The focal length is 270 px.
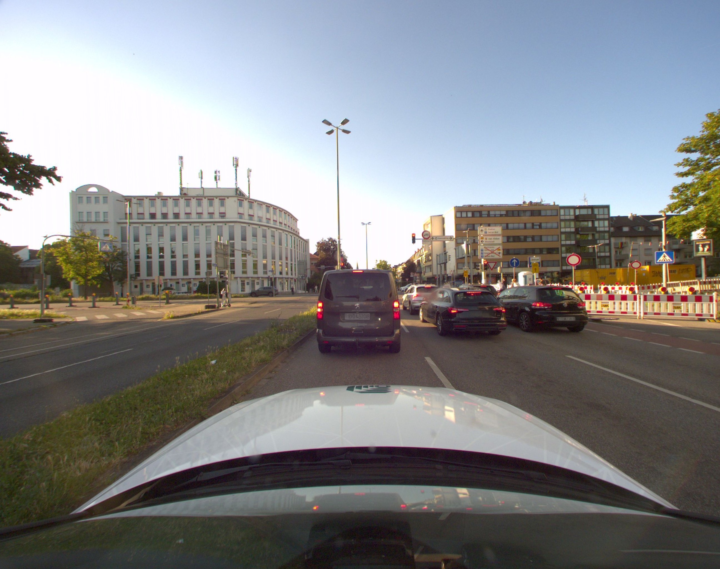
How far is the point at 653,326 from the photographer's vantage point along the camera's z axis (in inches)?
362

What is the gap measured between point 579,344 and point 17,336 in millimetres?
21096

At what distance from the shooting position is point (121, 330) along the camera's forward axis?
453 inches

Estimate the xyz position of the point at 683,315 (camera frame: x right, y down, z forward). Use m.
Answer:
(12.67, 1.26, 10.73)

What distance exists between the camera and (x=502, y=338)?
742cm

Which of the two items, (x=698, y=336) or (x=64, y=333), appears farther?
(x=64, y=333)

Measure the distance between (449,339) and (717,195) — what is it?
14.1 m

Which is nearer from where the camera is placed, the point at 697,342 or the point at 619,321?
the point at 697,342

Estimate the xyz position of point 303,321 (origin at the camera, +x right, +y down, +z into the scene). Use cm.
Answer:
(-229, 140, 1002)

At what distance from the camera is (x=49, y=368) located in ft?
18.3

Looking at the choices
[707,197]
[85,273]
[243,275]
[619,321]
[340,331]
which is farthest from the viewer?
[243,275]

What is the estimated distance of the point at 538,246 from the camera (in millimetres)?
59673

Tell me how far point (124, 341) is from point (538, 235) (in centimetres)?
7021

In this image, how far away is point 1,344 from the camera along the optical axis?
968 centimetres

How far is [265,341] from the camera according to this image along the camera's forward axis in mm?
6612

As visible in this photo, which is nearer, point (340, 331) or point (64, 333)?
point (340, 331)

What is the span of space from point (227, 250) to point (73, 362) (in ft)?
76.2

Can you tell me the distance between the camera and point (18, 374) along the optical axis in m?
5.26

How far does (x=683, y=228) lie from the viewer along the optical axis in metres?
16.4

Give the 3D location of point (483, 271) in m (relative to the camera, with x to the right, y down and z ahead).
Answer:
(26.05, -2.39, 59.24)

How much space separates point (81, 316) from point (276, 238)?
45.9 metres

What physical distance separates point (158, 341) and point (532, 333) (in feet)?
37.1

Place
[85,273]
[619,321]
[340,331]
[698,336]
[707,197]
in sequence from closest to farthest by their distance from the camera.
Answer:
[340,331]
[698,336]
[619,321]
[707,197]
[85,273]
